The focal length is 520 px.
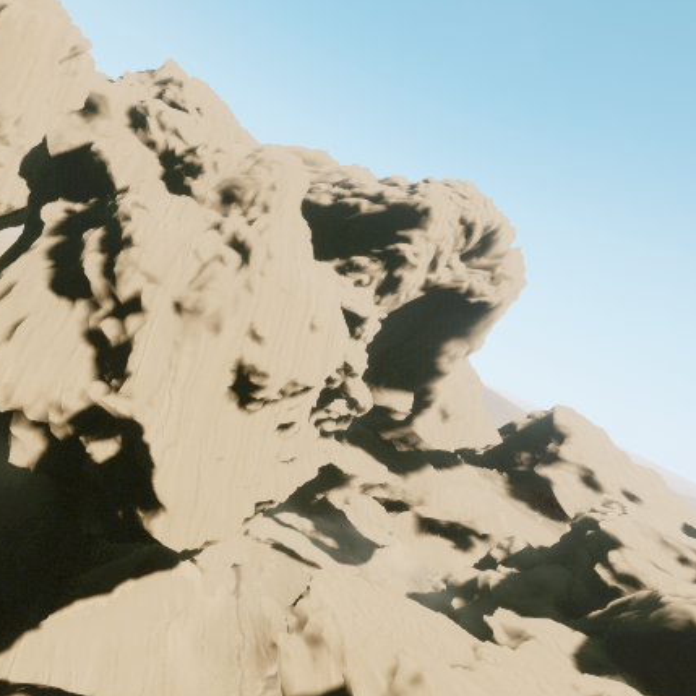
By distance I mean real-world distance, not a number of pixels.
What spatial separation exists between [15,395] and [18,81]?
68.4ft

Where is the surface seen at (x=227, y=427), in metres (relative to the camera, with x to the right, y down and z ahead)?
(-9.20, 5.83, 40.28)

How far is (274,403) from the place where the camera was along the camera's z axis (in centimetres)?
4376

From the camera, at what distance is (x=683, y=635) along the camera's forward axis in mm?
39633

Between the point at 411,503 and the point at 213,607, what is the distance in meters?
34.4

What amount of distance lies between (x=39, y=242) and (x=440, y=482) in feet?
208

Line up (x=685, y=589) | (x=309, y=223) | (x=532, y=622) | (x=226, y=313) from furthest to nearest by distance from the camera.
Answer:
(x=309, y=223) → (x=532, y=622) → (x=685, y=589) → (x=226, y=313)

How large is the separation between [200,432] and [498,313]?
154 ft

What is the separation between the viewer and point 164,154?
5178 cm

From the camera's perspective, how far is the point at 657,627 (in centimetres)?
4058

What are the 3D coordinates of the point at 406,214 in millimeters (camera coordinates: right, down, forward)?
(6625, -15418, 58069)

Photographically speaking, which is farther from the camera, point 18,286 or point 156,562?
point 156,562

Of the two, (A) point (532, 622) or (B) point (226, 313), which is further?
(A) point (532, 622)

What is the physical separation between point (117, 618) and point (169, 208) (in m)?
34.1

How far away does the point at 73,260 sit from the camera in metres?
40.8

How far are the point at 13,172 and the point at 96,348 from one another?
17192 mm

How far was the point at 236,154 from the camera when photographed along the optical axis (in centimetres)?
5218

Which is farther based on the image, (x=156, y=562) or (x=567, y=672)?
(x=156, y=562)

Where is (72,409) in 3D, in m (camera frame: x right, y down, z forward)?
(-17.30, 3.68, 32.77)

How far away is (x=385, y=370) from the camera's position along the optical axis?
71544 millimetres

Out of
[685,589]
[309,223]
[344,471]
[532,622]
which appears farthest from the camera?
[344,471]

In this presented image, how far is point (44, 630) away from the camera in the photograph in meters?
39.5

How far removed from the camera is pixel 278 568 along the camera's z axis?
6000cm
